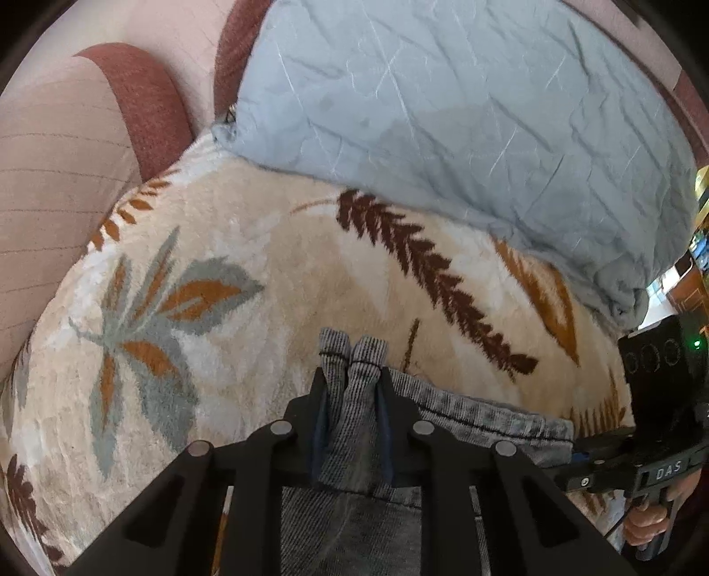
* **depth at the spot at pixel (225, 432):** 4.3 inches
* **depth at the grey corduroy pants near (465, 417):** 4.5 inches
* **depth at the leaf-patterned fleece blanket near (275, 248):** 6.7 inches
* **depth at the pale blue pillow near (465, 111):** 6.8 inches
